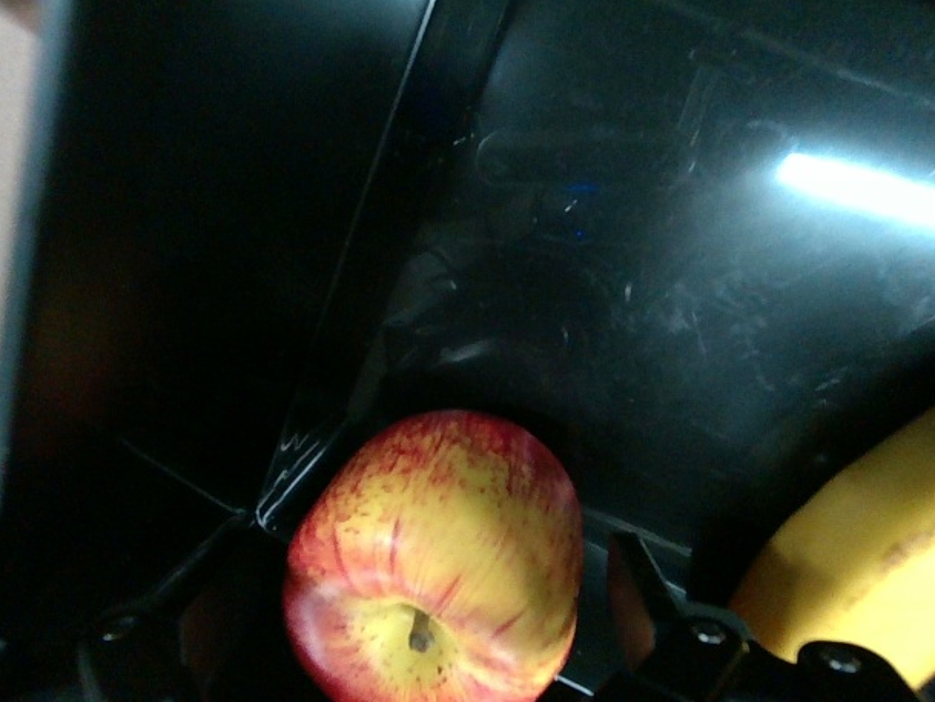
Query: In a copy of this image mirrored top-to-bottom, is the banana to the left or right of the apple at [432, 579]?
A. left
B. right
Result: B.
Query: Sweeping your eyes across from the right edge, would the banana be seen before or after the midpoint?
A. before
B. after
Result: A.
